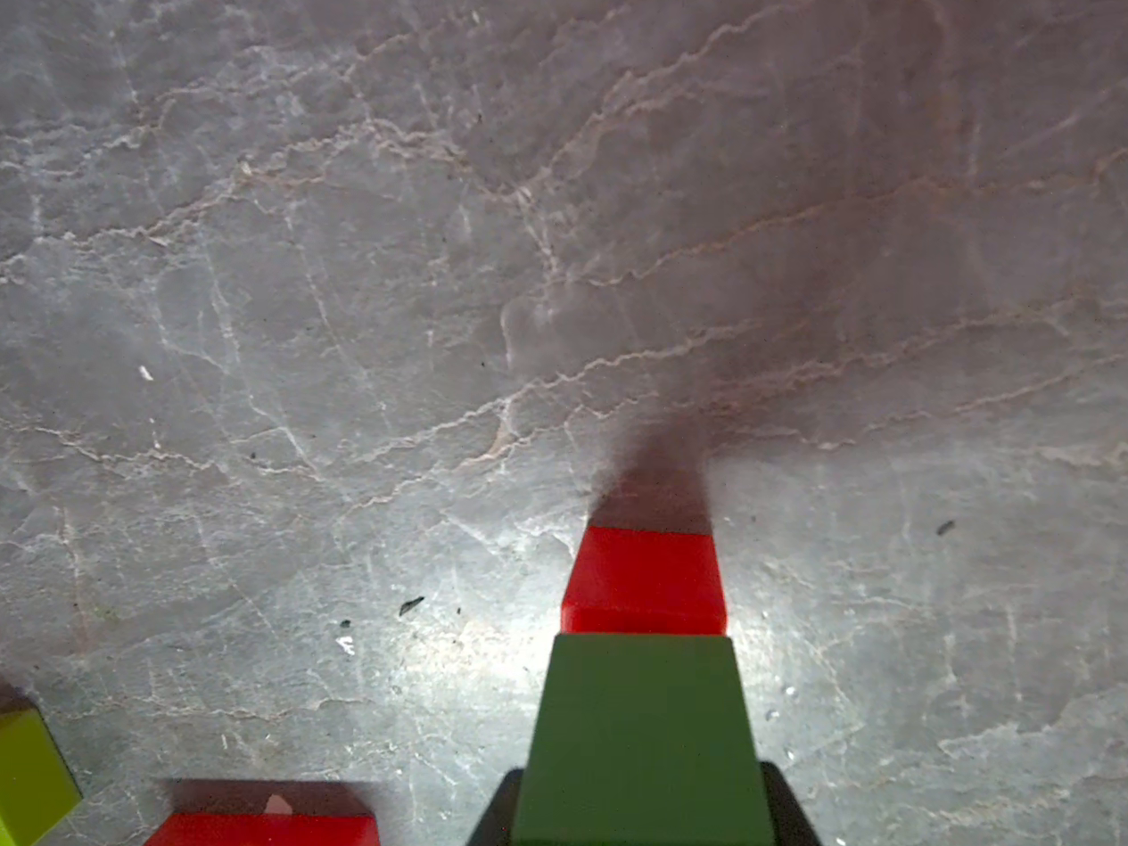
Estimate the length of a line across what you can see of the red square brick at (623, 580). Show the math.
Actual span: about 3.2 cm
Opposite edges: (569, 580), (721, 582)
Span in pixels = sqrt((721 - 569)^2 + (582 - 580)^2) = 152 px
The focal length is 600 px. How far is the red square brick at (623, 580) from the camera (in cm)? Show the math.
Distance = focal length * actual span / span in pixels = 600 * 3.2 / 152 = 12.6 cm
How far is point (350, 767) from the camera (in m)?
0.175
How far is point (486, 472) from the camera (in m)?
0.149
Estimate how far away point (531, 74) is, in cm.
12.6
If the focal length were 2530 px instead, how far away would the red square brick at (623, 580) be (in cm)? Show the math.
Distance = focal length * actual span / span in pixels = 2530 * 3.2 / 152 = 53.3 cm
